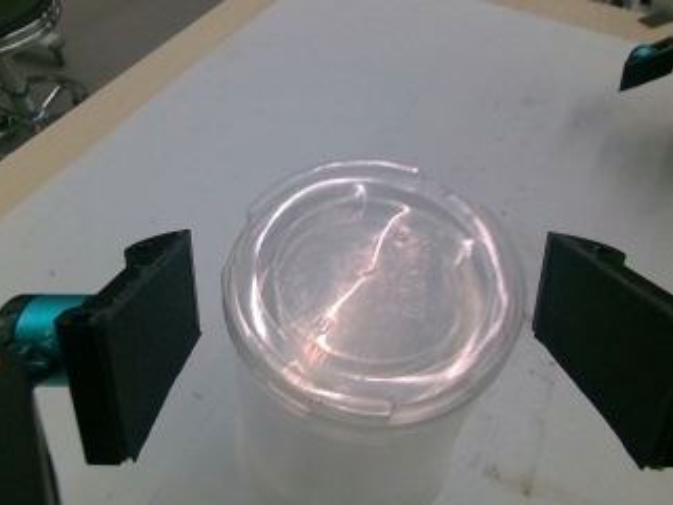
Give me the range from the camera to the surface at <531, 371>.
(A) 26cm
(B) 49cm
(A) 26cm
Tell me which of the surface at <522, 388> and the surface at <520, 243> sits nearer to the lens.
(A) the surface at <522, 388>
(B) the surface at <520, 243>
(A) the surface at <522, 388>
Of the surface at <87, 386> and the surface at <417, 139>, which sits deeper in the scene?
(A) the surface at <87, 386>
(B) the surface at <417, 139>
(B) the surface at <417, 139>
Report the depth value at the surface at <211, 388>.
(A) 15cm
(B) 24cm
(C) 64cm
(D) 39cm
(B) 24cm
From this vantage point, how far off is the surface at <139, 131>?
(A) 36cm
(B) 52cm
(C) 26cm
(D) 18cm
(A) 36cm
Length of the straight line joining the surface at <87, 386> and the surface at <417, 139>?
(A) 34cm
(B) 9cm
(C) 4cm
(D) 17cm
(A) 34cm
